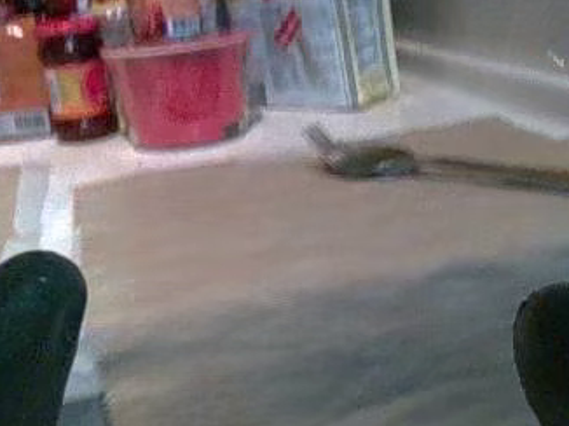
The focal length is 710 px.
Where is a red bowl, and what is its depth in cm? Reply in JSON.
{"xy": [182, 88], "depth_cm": 55.9}
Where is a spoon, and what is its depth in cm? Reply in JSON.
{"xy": [458, 168], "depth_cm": 44.4}
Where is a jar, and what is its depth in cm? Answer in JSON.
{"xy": [77, 77], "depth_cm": 63.2}
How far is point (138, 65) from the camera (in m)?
0.556
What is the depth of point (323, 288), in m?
0.322
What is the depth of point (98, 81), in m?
0.640
